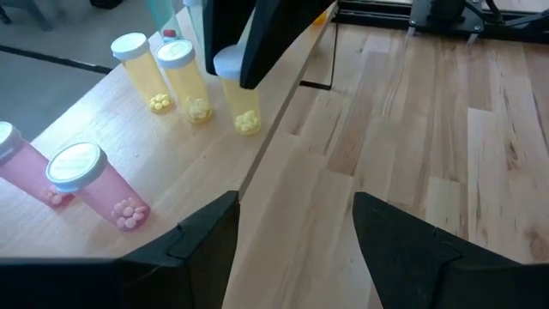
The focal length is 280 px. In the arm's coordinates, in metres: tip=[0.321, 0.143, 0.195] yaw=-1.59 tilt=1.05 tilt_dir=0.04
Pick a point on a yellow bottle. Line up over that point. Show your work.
Yellow bottle: pixel (243, 103)
Where the gripper would land: below the picture
Error right in the picture ≈ -0.038 m
Error up in the picture ≈ 0.104 m
Picture right, in the arm's axes = (cos(yaw), sin(yaw)) = (cos(-1.59), sin(-1.59)) = (-0.019, -1.000)
Picture up, in the arm's axes = (-sin(yaw), cos(yaw)) = (1.000, -0.019)
Move = error right × picture right + error up × picture up = -0.038 × (-0.019, -1.000) + 0.104 × (1.000, -0.019) = (0.105, 0.036) m
Goal = tip + move = (0.321, 0.143) + (0.105, 0.036) = (0.426, 0.179) m
Length of the move = √(0.105² + 0.036²) = 0.111 m
Already lined up (within 0.02 m)? 0.111 ≥ 0.02, so no
